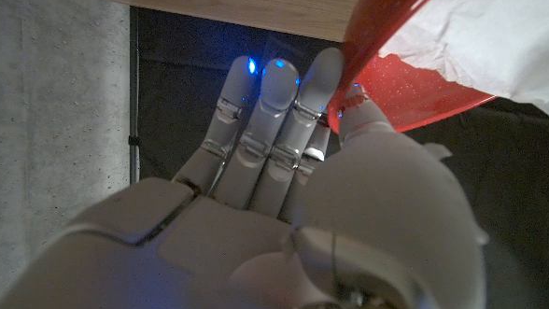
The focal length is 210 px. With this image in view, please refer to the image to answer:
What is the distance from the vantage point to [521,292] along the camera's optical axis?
0.427 meters

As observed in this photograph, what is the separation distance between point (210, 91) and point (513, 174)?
689 millimetres

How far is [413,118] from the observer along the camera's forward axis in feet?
0.535

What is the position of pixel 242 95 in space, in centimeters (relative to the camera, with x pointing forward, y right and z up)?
(10.8, -1.7, 2.8)

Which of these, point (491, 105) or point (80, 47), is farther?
point (80, 47)

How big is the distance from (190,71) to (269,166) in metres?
0.543

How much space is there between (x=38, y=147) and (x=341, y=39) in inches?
27.36

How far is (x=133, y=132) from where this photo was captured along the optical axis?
24.71 inches

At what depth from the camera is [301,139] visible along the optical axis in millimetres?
103

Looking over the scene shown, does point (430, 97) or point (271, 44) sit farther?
point (271, 44)

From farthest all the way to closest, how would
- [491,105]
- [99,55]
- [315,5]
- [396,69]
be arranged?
[99,55] > [491,105] > [315,5] > [396,69]

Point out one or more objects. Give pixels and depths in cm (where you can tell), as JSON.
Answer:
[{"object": "bowl", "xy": [411, 95], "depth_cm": 16.0}, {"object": "paper towel", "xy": [481, 36]}]

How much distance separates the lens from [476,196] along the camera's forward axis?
0.433m

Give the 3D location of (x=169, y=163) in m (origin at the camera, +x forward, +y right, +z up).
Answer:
(0.612, -0.310, -0.027)

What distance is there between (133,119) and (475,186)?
87.7 centimetres

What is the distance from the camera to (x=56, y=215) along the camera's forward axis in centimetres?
52.0

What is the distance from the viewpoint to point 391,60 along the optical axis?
0.492 ft

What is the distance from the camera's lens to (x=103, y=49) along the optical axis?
554mm
